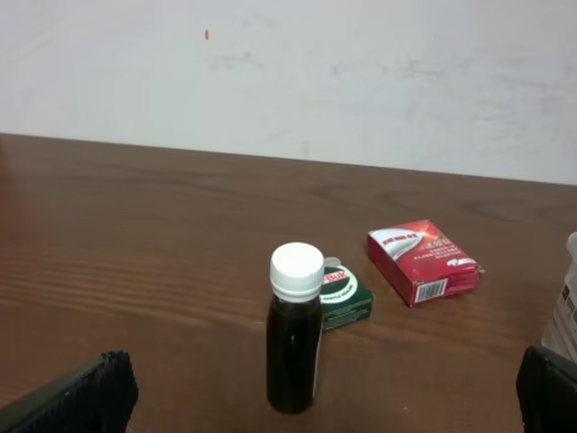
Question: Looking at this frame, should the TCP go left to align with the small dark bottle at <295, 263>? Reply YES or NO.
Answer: YES

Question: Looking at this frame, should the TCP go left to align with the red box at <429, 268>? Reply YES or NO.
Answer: NO

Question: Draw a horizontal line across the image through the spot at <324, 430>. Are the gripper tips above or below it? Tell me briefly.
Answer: The gripper tips appear above the spot at <324, 430> in the image.

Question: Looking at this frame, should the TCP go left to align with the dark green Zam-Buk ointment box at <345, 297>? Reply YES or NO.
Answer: NO

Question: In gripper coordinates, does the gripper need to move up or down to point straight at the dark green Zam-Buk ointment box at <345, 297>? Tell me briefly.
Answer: It's down.

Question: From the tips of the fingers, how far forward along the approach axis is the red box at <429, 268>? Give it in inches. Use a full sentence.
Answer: Looking down the gripper's axis, the fingertips are behind the red box at <429, 268> by 9.0 in.

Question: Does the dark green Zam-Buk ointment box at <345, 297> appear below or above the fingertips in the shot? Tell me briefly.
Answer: The dark green Zam-Buk ointment box at <345, 297> appears above the fingertips in the shot.

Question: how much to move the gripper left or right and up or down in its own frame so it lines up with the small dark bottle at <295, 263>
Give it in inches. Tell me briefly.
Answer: You'd move 0.4 in left and 1.6 in down.

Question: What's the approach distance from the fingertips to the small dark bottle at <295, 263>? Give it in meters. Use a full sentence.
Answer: Counting only the direction the gripper points, the small dark bottle at <295, 263> is ahead of the jaw tips by 0.113 m.

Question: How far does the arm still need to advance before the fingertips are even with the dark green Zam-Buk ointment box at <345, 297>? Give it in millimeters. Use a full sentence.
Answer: Moving straight along its axis, the tool tip reaches the level of the dark green Zam-Buk ointment box at <345, 297> after 194 mm.

